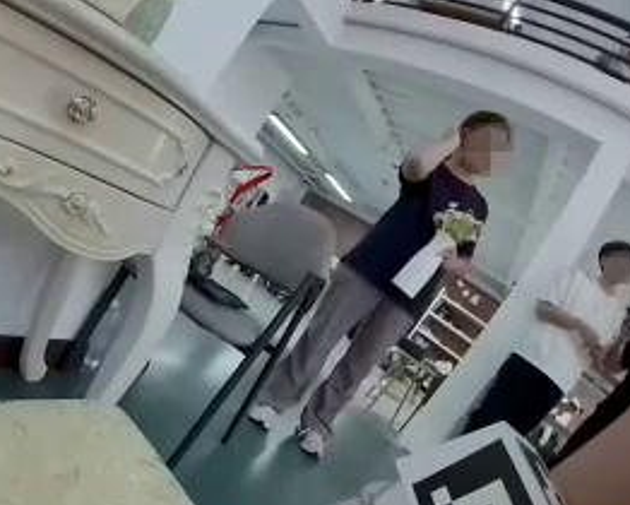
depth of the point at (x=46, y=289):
75.1 centimeters
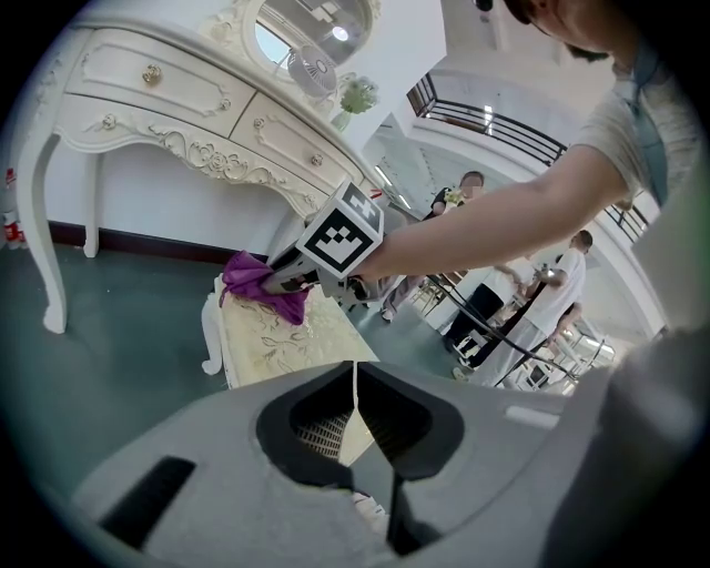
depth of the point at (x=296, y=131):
30.7 centimeters
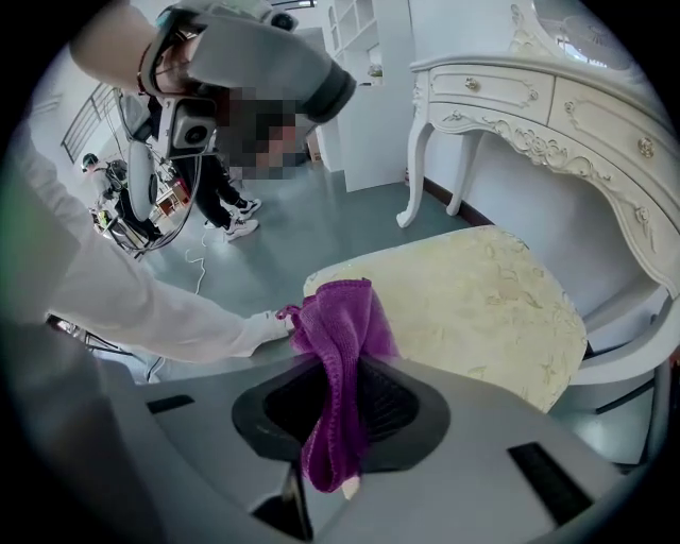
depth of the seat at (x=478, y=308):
12.8 centimeters
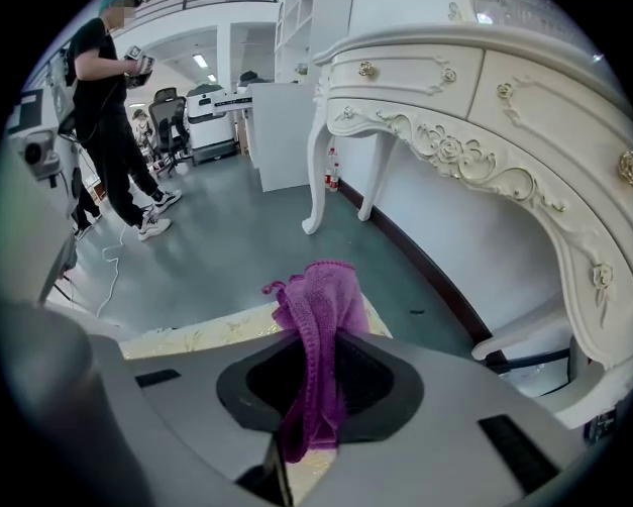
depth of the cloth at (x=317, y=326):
9.7 centimeters
